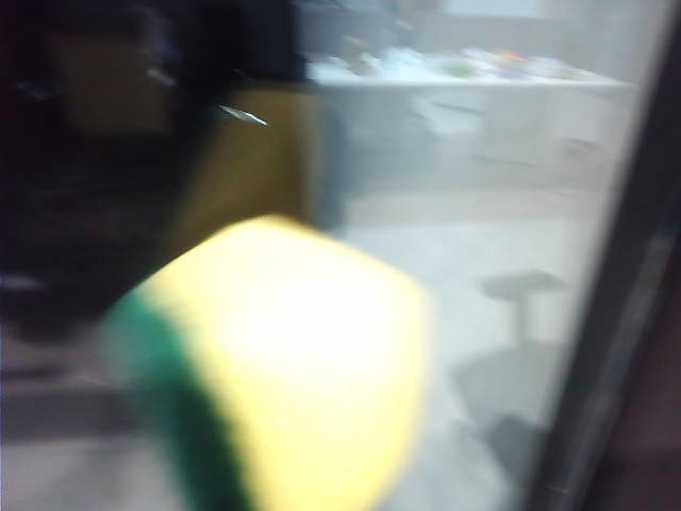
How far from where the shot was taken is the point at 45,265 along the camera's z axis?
3.169ft

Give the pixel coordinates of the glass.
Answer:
(479, 266)

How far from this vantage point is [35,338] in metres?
0.878

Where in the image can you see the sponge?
[287, 373]

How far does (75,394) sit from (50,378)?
0.058m

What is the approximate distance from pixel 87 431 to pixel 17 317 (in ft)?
1.003

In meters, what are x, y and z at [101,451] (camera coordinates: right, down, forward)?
(-0.362, 0.292, 0.718)

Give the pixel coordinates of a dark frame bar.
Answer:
(616,298)

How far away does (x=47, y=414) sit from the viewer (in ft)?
2.492

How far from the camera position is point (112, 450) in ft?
2.364

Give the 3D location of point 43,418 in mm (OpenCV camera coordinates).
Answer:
(-471, 256, 753)

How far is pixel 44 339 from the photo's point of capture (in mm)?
877

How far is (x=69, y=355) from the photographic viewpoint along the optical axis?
0.851 m

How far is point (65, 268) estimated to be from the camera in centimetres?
96.0

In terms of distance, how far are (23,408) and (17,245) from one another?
1.400 ft

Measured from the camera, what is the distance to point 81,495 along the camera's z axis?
2.160 ft

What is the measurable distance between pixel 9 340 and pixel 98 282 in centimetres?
17.6
